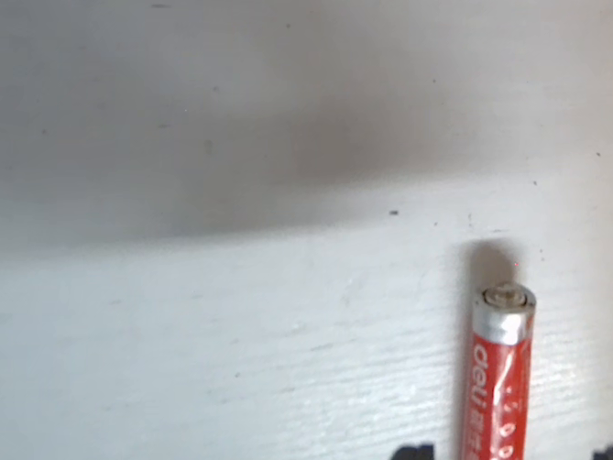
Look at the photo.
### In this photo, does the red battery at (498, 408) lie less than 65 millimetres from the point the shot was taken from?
no

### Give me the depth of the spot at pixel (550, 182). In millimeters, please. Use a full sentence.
The spot at pixel (550, 182) lies at roughly 127 millimetres from the camera.

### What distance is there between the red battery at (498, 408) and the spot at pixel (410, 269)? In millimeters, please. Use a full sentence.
The straight-line distance between the red battery at (498, 408) and the spot at pixel (410, 269) is 33 millimetres.

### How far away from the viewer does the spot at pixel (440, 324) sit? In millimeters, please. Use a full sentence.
In this image, the depth of the spot at pixel (440, 324) is roughly 138 millimetres.

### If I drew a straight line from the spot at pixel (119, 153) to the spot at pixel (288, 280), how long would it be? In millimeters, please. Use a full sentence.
Going straight from the spot at pixel (119, 153) to the spot at pixel (288, 280) covers 38 millimetres.

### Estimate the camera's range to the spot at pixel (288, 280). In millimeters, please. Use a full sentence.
The camera is separated from the spot at pixel (288, 280) by 135 millimetres.

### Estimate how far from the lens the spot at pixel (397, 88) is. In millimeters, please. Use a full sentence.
As far as I can tell, the spot at pixel (397, 88) is 122 millimetres from the camera.

